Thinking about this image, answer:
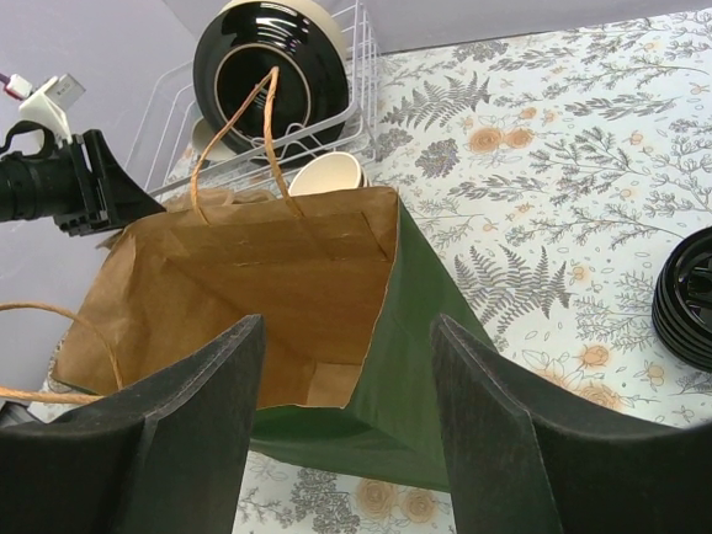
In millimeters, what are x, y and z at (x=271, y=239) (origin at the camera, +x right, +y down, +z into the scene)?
(-53, -17, 303)

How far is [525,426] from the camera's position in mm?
70

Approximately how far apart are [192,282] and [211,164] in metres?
0.463

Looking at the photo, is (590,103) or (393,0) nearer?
(590,103)

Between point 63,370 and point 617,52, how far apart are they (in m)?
0.633

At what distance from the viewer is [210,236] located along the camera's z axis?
1.056 feet

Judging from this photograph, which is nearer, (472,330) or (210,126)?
(472,330)

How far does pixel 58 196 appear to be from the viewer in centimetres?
45.8

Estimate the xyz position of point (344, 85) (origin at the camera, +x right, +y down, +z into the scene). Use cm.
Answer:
(-1.5, -23.6, 62.7)

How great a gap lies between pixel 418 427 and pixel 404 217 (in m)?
0.106

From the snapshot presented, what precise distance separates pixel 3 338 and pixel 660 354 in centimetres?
87.8

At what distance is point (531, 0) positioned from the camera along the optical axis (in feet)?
2.042

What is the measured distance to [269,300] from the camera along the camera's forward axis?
0.391 metres

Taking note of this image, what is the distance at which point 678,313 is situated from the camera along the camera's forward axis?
0.323 m

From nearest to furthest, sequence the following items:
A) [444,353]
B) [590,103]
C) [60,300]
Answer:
[444,353] < [590,103] < [60,300]

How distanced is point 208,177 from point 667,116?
0.664 m

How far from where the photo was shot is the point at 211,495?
9.6cm

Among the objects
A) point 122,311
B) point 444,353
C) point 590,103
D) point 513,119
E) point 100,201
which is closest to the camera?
point 444,353

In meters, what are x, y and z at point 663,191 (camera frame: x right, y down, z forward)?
(0.288, -0.071, 0.452)

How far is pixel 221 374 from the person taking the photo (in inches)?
4.03

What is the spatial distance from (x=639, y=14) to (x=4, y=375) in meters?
1.032

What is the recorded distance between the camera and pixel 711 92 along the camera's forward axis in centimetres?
47.9
